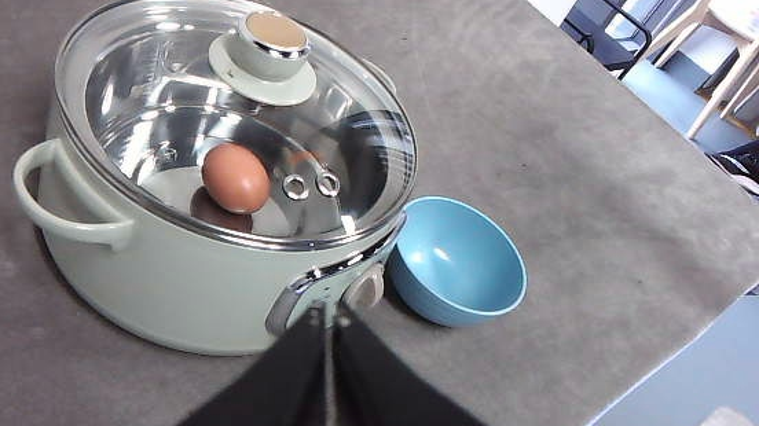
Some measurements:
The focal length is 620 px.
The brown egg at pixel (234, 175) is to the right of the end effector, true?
No.
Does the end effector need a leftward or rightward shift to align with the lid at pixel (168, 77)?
Left.
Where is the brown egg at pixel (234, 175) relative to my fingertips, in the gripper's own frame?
67 mm to the left; 68 mm down; 300 mm forward.
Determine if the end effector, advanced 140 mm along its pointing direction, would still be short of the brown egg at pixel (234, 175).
Yes.
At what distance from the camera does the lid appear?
463 mm.
